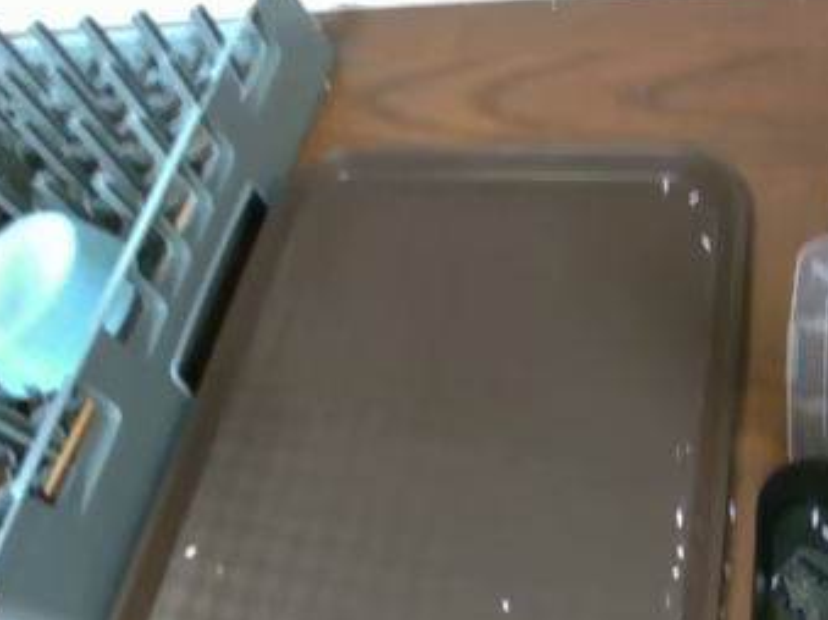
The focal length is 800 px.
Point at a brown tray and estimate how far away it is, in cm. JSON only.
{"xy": [421, 596], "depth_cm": 39.8}
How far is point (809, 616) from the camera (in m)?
0.084
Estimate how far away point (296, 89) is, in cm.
58.0
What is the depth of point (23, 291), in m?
0.454
